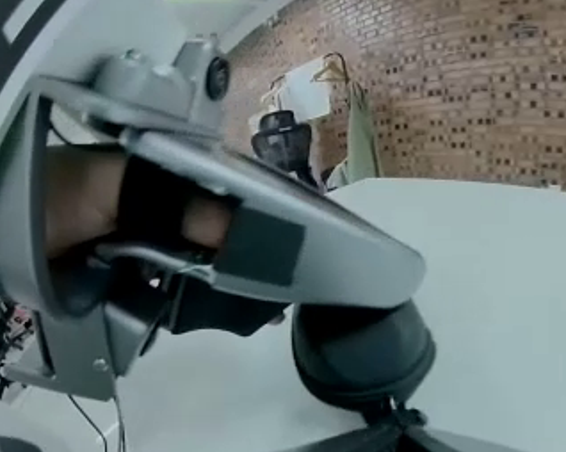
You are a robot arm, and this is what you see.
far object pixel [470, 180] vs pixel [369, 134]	pixel [369, 134]
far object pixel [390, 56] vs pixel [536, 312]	pixel [390, 56]
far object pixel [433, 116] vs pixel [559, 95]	pixel [433, 116]
